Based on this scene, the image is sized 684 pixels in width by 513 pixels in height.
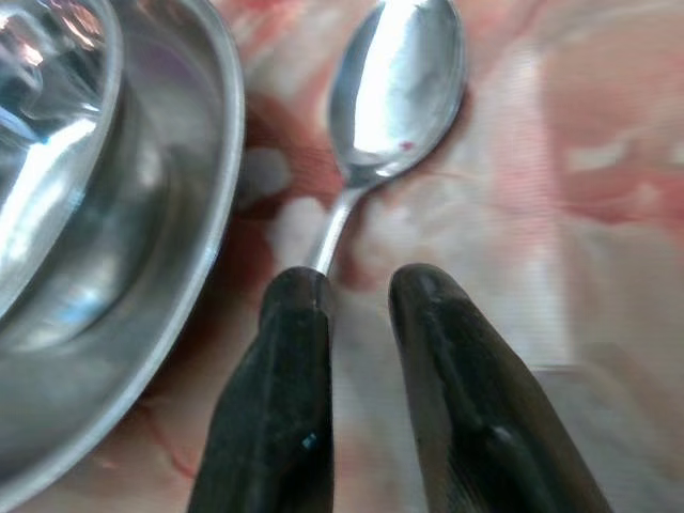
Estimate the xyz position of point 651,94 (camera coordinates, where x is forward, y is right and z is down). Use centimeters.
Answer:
(10.9, 7.8, -4.0)

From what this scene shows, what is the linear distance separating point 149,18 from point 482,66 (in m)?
0.105

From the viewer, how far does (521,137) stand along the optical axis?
0.119 meters

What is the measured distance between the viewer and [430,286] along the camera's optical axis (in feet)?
0.270

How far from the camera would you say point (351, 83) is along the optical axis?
123 millimetres

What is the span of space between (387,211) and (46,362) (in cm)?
11.4

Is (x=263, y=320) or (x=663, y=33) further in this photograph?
(x=663, y=33)

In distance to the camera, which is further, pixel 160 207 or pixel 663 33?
pixel 160 207

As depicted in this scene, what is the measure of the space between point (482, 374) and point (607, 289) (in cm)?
5.3

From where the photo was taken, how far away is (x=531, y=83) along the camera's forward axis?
0.404 ft

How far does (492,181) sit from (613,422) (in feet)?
0.205

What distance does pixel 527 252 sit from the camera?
0.346ft

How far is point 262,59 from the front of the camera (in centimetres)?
16.6

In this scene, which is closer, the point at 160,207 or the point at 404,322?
the point at 404,322

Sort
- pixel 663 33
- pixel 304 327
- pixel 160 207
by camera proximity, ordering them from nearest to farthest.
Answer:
pixel 304 327 < pixel 663 33 < pixel 160 207

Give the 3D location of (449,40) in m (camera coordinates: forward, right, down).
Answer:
(0.117, 0.029, -0.058)

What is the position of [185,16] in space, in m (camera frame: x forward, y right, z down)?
(0.131, -0.047, -0.072)

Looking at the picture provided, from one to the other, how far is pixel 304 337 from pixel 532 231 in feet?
0.222

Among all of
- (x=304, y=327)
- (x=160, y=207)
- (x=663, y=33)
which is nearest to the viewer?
(x=304, y=327)

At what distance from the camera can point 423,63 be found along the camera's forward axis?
4.68 inches

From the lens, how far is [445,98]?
0.385ft

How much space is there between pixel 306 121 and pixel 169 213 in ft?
0.172

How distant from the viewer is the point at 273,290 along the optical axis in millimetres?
87
